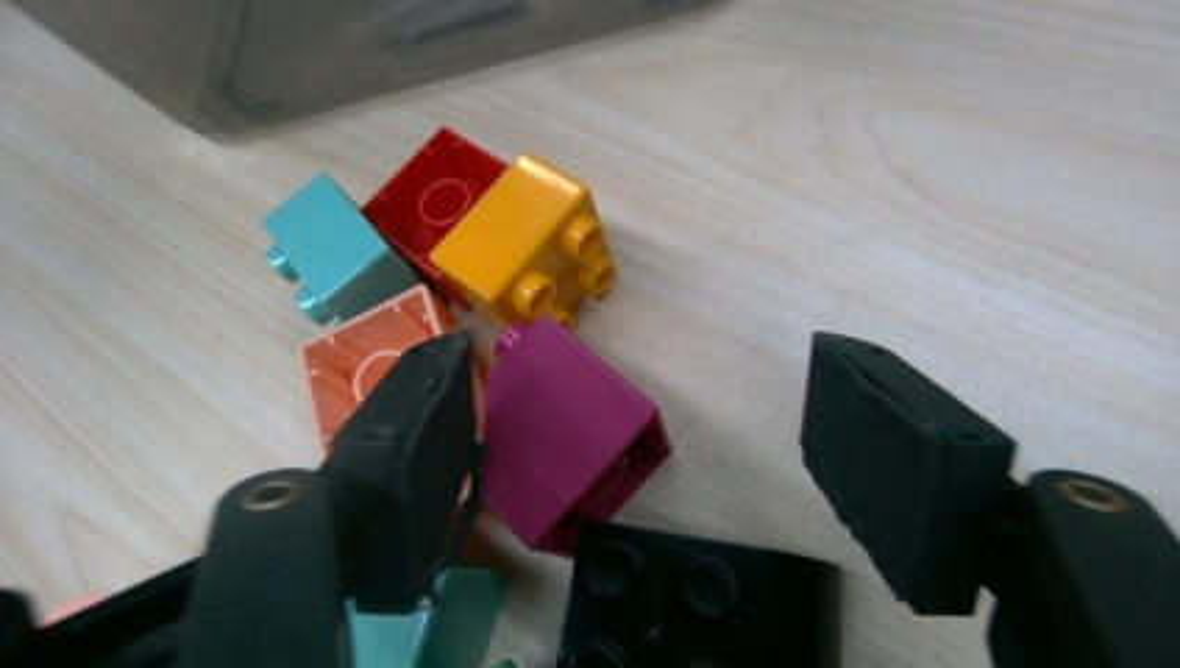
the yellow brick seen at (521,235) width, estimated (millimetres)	33
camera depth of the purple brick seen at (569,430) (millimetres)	95
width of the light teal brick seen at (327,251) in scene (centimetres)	2.0
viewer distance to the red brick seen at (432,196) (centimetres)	14.6
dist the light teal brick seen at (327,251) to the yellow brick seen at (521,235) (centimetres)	4.4
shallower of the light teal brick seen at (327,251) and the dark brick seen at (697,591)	dark brick
